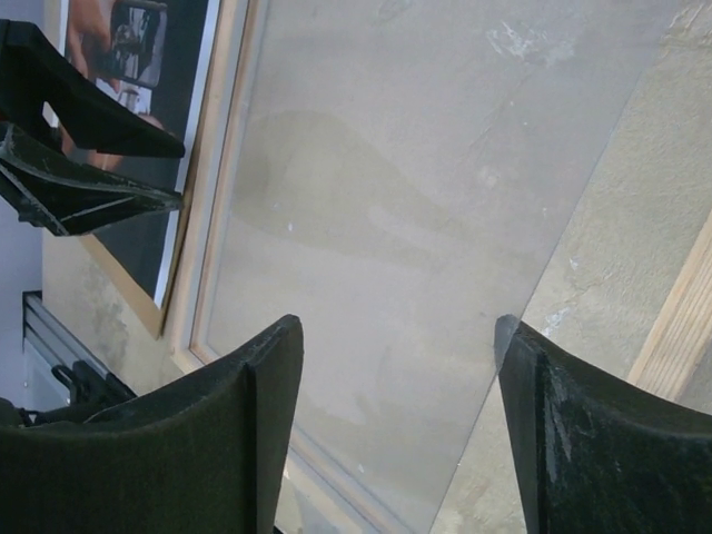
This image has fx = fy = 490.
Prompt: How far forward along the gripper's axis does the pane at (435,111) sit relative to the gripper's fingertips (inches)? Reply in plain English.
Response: Along the gripper's pointing direction, the pane at (435,111) lies ahead of the fingertips by 5.6 in.

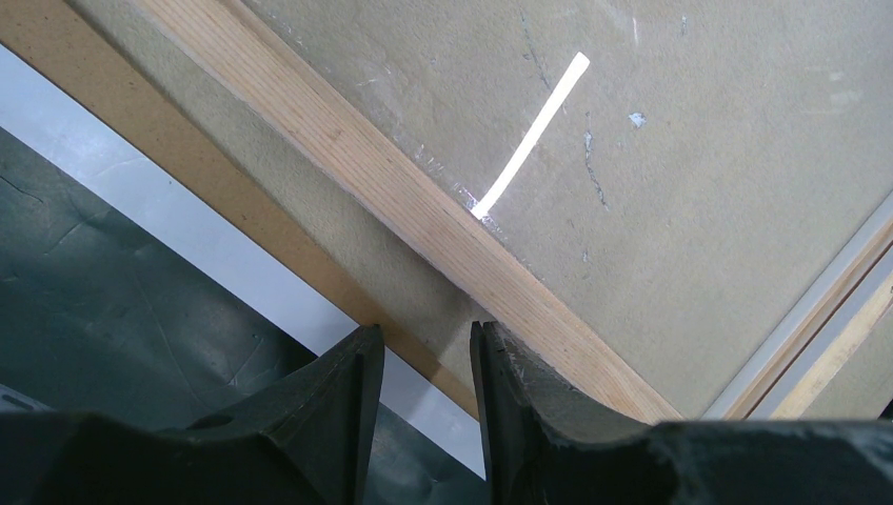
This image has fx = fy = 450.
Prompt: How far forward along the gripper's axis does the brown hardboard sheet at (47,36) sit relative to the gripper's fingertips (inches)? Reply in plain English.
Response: Along the gripper's pointing direction, the brown hardboard sheet at (47,36) lies ahead of the fingertips by 1.2 in.

